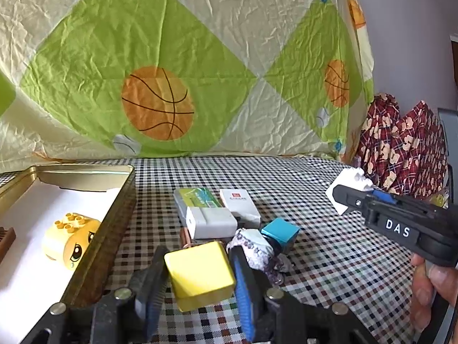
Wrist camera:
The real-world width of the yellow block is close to 2.9 cm.
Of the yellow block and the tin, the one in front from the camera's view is the yellow block.
